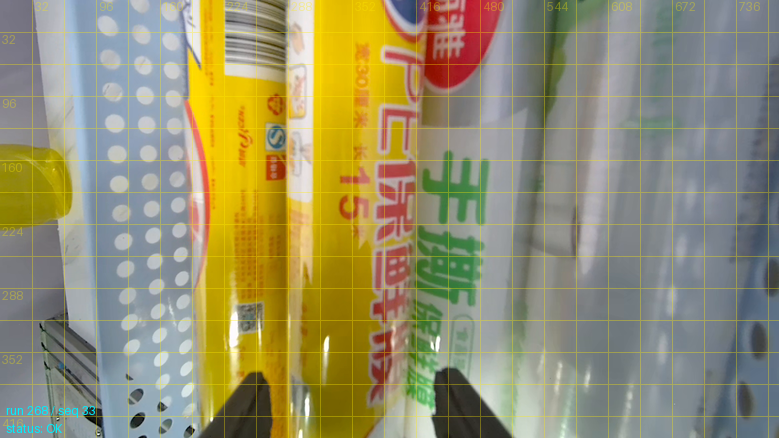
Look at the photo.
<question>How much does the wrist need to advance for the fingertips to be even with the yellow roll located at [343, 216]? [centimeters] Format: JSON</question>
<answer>{"value_cm": 2.0}</answer>
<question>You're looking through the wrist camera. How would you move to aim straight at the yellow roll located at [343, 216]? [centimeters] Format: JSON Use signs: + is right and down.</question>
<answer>{"right_cm": -0.3, "down_cm": -4.2}</answer>
